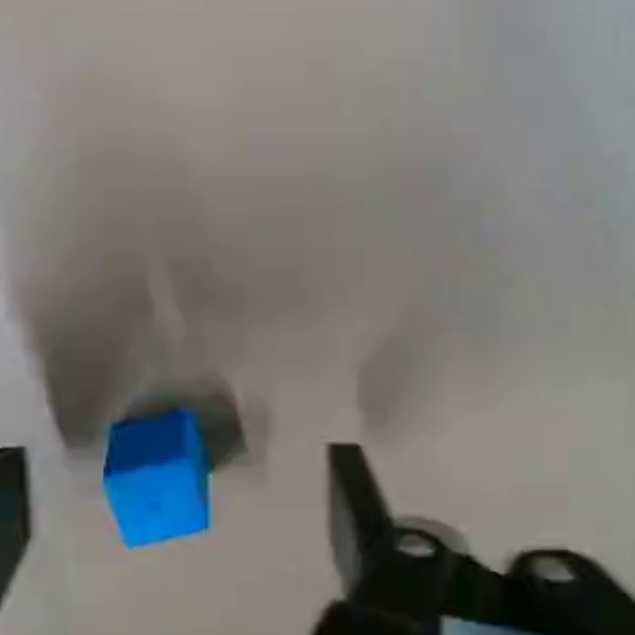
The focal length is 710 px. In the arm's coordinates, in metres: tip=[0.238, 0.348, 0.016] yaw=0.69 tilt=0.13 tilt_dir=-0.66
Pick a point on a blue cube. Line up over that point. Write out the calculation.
Blue cube: at (160, 474)
Where the gripper would land: (183, 465)
Error right in the picture: about -0.005 m
Error up in the picture: about 0.004 m
Picture right, in the arm's axes = (cos(yaw), sin(yaw)) = (cos(0.69), sin(0.69)) = (0.771, 0.637)
Picture up, in the arm's axes = (-sin(yaw), cos(yaw)) = (-0.637, 0.771)
Move = error right * picture right + error up * picture up = -0.005 * (0.771, 0.637) + 0.004 * (-0.637, 0.771) = (-0.006, 0.000) m
New position = tip + move = (0.238, 0.348) + (-0.006, 0.000) = (0.232, 0.348) m
Distance to move = sqrt((-0.006)^2 + 0.000^2) = 0.006 m
Lined up to begin with (within 0.02 m)? 0.006 < 0.02, so yes
